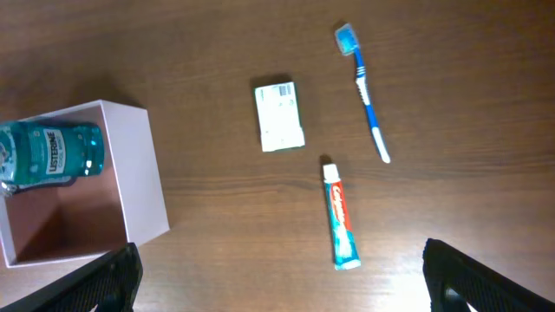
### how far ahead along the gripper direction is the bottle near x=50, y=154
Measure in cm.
24.5 cm in the pointing direction.

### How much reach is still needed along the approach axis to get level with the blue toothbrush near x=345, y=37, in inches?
13.1 in ahead.

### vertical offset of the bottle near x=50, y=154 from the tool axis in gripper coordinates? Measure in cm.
It's 7.4 cm down in the gripper's frame.

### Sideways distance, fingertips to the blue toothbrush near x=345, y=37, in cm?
It comes to 9.2 cm to the right.

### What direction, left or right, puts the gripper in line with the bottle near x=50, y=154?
Looks like left.

